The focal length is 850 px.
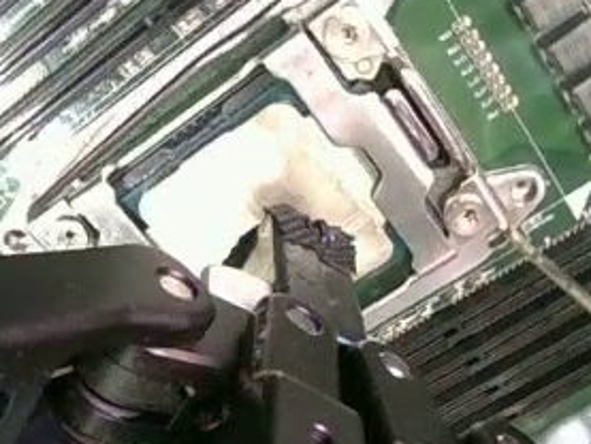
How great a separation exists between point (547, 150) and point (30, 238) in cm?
11.1

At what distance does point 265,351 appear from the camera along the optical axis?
109mm

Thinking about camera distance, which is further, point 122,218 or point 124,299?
point 122,218

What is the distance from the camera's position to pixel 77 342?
9.4cm

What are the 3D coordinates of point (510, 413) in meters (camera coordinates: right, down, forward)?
(0.052, 0.047, 0.207)

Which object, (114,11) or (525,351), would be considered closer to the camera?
(114,11)

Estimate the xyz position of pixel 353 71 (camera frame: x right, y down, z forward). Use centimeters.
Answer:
(1.1, -2.9, 17.0)

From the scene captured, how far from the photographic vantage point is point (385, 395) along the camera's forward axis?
0.116m

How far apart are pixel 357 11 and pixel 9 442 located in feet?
0.339

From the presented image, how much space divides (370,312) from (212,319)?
0.274 feet

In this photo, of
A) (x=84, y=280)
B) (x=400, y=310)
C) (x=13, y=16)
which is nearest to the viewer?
(x=84, y=280)

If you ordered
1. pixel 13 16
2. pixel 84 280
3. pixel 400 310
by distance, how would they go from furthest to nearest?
pixel 400 310 → pixel 13 16 → pixel 84 280

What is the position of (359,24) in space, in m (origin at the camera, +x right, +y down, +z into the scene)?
(0.012, -0.036, 0.163)

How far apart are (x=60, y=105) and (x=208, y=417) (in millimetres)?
84

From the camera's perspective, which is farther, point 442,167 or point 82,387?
point 442,167

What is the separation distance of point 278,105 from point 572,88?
58 mm

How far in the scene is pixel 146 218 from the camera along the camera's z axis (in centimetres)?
17.4

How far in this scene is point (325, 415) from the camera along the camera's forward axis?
9.5cm

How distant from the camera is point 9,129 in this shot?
0.170m

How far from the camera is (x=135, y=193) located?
0.568 feet

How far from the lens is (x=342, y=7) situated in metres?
0.163

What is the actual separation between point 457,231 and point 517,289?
23mm

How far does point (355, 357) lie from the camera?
13.0 centimetres
